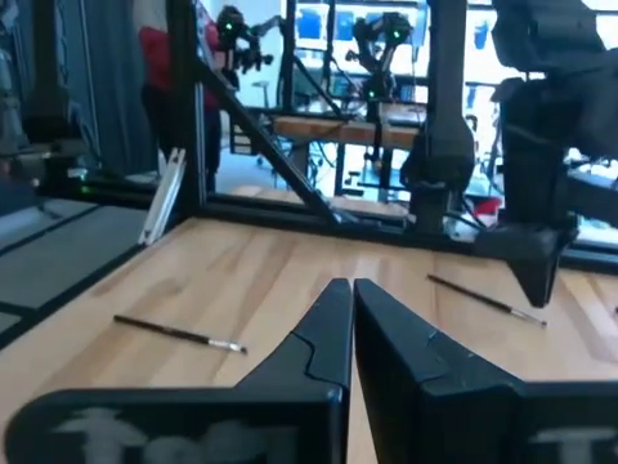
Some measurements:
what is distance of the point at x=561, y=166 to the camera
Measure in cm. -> 33.7 cm
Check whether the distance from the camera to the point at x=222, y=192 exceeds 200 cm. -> No
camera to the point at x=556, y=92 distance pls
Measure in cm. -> 31.3 cm
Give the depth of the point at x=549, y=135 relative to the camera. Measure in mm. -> 326 mm
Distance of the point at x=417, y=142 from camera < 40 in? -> Yes
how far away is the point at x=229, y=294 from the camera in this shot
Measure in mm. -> 463 mm
